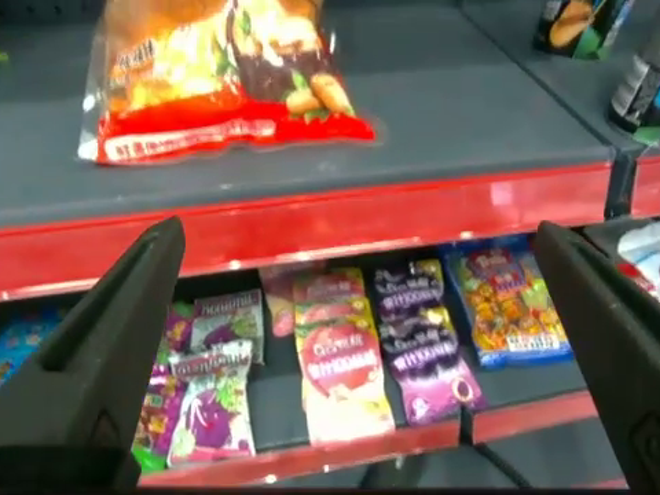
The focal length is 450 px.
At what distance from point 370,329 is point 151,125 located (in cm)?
44.0

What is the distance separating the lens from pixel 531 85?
365mm

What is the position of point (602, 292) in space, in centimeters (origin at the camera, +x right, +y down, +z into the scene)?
(6.0, 1.0, 9.8)

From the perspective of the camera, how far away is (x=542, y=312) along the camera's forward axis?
2.216ft

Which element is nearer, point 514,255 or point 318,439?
point 318,439

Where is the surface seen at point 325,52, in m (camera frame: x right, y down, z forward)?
(-0.003, -0.122, 0.286)

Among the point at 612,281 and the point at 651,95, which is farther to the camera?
the point at 651,95

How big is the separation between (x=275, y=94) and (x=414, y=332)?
0.473m

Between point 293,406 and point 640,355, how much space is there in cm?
56.6

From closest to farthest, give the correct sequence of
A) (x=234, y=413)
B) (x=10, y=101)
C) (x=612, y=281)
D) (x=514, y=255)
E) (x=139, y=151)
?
1. (x=612, y=281)
2. (x=139, y=151)
3. (x=10, y=101)
4. (x=234, y=413)
5. (x=514, y=255)

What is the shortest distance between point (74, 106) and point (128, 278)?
296mm

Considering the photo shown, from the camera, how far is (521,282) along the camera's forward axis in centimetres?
71.2

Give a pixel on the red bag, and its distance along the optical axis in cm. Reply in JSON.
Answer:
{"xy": [219, 84], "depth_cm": 27.6}

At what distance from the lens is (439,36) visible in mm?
433

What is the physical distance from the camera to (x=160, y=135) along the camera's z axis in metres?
0.285

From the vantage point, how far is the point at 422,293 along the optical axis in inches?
28.02

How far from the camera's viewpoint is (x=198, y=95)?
0.277 meters

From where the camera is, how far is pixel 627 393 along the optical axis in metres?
0.088
